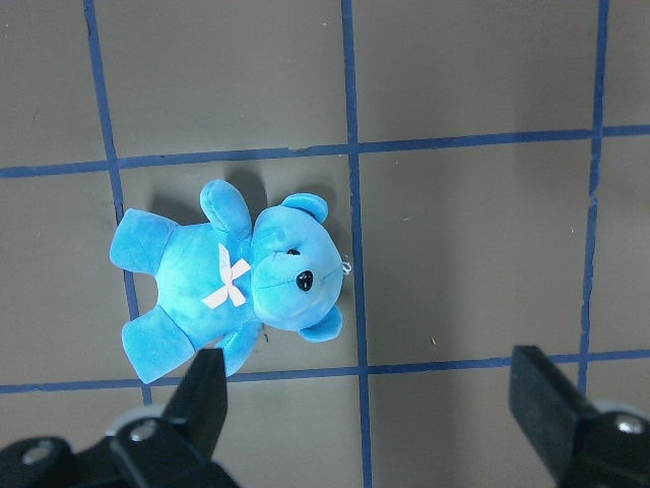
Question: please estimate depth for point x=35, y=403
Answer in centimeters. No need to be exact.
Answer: 50 centimeters, roughly.

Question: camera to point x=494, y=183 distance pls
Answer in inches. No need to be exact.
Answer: Roughly 18 inches.

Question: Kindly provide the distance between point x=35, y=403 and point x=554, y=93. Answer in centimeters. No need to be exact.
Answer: Around 62 centimeters.

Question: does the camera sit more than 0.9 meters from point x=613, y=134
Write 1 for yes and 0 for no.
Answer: 0

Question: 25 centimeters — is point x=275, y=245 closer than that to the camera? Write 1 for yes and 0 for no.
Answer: 0

